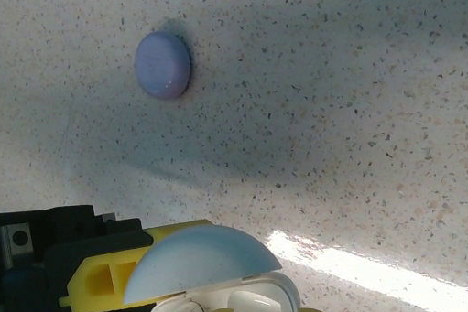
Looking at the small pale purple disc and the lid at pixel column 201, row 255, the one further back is the small pale purple disc.
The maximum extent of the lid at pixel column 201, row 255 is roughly four centimetres.
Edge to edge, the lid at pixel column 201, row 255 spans two centimetres.
